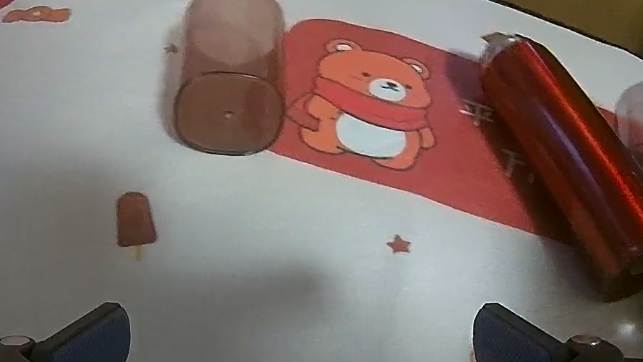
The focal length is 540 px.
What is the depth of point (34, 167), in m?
0.285
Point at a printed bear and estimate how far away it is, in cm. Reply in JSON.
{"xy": [366, 105], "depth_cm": 36.6}
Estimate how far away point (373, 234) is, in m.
0.288
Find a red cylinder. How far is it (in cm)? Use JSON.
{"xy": [629, 237], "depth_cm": 24.8}
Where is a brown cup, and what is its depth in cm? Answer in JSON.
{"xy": [231, 95], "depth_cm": 28.3}
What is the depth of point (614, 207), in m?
0.262
